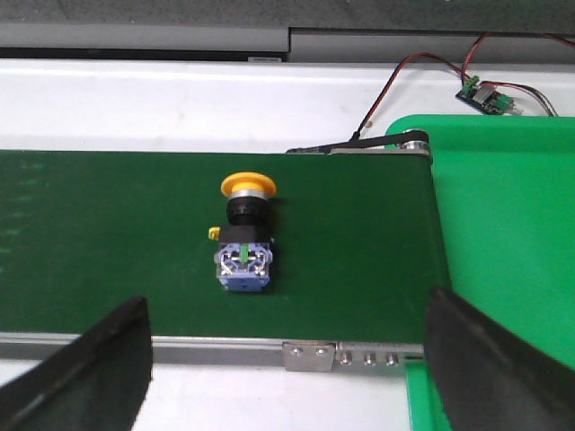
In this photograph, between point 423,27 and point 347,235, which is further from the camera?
point 423,27

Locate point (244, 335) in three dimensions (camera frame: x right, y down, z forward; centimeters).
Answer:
(-2.5, 8.1, 27.6)

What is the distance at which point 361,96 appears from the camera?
18.77 inches

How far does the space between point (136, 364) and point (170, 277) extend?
0.663 feet

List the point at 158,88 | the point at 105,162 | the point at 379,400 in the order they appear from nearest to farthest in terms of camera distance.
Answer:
the point at 379,400
the point at 105,162
the point at 158,88

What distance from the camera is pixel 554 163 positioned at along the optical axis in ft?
1.377

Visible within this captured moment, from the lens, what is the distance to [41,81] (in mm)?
492

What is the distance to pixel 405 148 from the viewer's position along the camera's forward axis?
0.350 metres

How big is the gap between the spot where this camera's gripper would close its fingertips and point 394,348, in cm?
17.4

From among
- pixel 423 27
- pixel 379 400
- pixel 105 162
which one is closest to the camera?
pixel 379 400

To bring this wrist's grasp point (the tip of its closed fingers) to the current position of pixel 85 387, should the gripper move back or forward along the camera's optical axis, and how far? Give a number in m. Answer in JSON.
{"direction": "back", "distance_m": 0.038}

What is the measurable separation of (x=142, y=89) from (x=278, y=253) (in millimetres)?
284

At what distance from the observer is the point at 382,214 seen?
0.320 meters

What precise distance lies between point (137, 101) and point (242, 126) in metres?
0.118

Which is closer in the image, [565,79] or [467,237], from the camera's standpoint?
[467,237]

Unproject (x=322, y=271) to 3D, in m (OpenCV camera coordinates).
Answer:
(0.025, 0.045, 0.298)

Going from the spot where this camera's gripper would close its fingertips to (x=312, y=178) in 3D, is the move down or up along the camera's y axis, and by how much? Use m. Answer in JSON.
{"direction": "up", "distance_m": 0.052}

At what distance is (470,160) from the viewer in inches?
16.72

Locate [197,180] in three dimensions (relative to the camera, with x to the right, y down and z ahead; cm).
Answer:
(-6.7, -1.9, 33.7)

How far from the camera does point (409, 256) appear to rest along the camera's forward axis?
0.303 metres

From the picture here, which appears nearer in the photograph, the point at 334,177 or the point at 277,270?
the point at 277,270

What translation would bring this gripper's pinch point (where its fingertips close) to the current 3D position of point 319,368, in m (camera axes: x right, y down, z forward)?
(0.022, 0.083, 0.197)

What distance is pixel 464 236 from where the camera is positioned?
381 mm

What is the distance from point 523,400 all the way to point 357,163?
281 millimetres

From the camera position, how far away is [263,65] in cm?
50.3

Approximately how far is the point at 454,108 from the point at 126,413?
1.474 feet

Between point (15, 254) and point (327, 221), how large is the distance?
21.6cm
